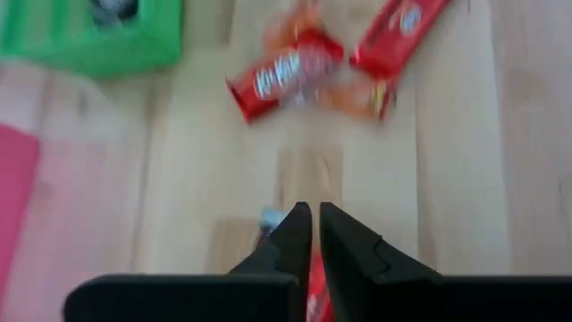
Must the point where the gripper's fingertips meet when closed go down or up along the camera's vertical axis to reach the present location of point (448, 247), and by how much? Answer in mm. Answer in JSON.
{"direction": "down", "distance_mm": 28}

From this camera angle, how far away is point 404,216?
0.17 m

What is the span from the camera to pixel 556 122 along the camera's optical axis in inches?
6.37

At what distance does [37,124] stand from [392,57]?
11.38 inches

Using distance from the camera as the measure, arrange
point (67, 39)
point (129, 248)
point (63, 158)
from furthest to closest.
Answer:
point (63, 158) > point (129, 248) > point (67, 39)

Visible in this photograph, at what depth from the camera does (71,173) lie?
0.743ft

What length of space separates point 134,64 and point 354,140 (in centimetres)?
17.5

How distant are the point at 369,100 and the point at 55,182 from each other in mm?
246

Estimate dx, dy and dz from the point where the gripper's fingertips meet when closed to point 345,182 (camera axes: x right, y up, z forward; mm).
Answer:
(25, 7, 71)

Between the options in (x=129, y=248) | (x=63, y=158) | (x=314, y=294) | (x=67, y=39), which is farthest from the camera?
(x=63, y=158)

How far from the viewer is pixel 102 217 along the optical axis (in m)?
0.21

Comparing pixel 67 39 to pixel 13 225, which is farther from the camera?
pixel 13 225

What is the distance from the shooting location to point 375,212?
17.3 cm

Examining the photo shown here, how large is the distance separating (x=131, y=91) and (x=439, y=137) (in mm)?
227

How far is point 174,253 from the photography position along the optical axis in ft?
0.64

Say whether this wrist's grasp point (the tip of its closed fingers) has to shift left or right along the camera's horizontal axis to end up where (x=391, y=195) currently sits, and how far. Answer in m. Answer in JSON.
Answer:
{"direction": "right", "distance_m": 0.052}

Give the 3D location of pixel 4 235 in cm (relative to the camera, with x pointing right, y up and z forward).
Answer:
(-21.3, -5.4, 21.5)

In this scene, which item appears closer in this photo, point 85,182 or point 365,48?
point 365,48

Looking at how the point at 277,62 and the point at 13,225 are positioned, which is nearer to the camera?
the point at 277,62

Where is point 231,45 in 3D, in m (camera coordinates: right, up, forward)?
(-0.043, 0.090, 0.219)

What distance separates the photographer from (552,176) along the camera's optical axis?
0.16m

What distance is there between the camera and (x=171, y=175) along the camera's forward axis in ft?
0.68

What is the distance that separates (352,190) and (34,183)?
25.2 cm

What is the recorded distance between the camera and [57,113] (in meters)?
0.24

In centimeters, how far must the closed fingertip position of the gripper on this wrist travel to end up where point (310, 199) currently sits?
7.3

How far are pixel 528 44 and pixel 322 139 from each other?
0.14 metres

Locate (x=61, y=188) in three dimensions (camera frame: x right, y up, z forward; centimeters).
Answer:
(-17.9, -1.9, 22.6)
